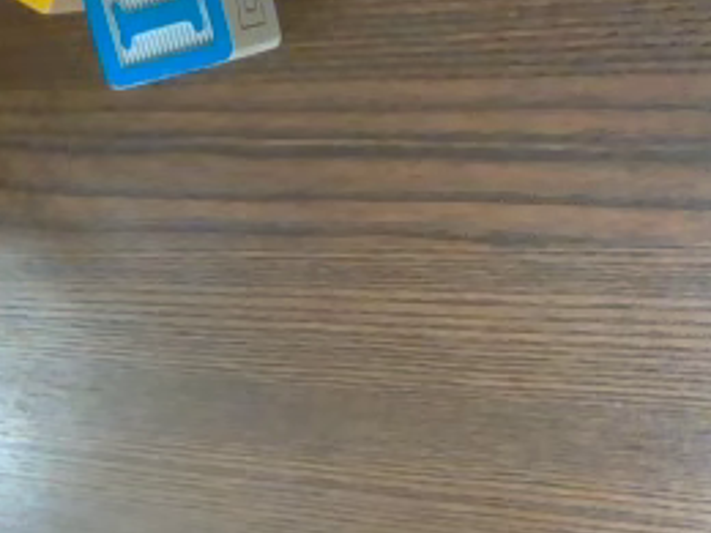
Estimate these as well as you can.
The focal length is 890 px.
Prompt: quick check: the spot at (102,6) or the spot at (520,312) closer to cam?
Response: The spot at (102,6).

Prompt: For this image, determine the depth of the spot at (184,162). Roughly is fine. Write numbers in words.
Response: Twenty-two centimetres.

Prompt: The spot at (184,162) is how far from the spot at (66,332)? Roughly is fine. Write numbers in words.
Response: Six centimetres.

Prompt: Let me know the depth of the spot at (485,394). Roughly is fine. Write numbers in words.
Response: Twenty-two centimetres.

Prompt: Taking depth into account, what's the distance between the spot at (520,312) and the spot at (616,433)? Roughly is fine. Write numbers in words.
Response: Four centimetres.

